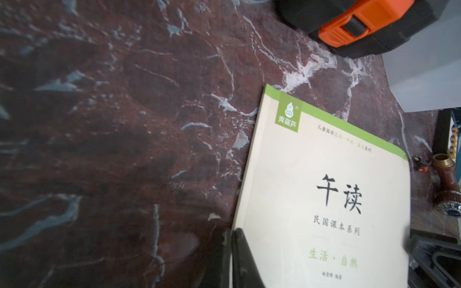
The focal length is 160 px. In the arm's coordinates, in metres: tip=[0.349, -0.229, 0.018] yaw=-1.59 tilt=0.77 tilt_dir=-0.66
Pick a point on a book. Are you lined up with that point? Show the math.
Book: pixel (322, 217)
Where the gripper would land if lowered straight down: (230, 234)
Gap right in the image ≈ 0.078 m
Gap up in the image ≈ -0.001 m
Image right, in the arm's axes = (cos(yaw), sin(yaw)) = (cos(-1.59), sin(-1.59)) = (-0.019, -1.000)
Image up, in the arm's axes = (-sin(yaw), cos(yaw)) = (1.000, -0.019)
Move = gap right · image right + gap up · image up = 0.078 · (-0.019, -1.000) + (-0.001) · (1.000, -0.019) = (-0.002, -0.078) m
Goal = tip + move = (0.349, -0.229) + (-0.002, -0.078) = (0.347, -0.307) m
Length of the move = √((-0.002)² + (-0.078)²) = 0.078 m
Lined up (within 0.02 m)? 0.078 ≥ 0.02, so no
